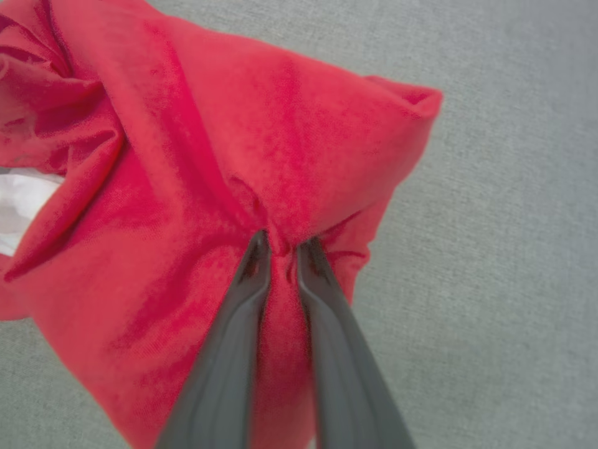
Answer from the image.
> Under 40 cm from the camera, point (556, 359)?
Yes
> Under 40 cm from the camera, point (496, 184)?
Yes
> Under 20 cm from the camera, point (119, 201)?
Yes
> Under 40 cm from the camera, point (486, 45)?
Yes
